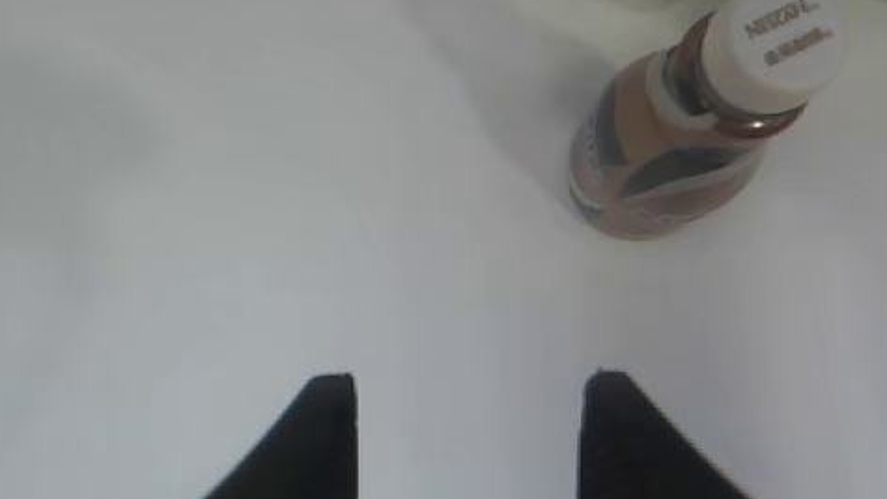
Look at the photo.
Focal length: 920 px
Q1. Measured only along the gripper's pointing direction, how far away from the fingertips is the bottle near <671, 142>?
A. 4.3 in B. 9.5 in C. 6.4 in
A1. C. 6.4 in

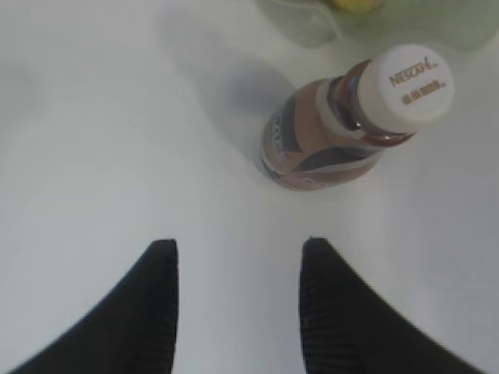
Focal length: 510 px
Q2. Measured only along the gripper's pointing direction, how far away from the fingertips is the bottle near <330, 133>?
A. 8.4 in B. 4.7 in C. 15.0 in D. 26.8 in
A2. B. 4.7 in

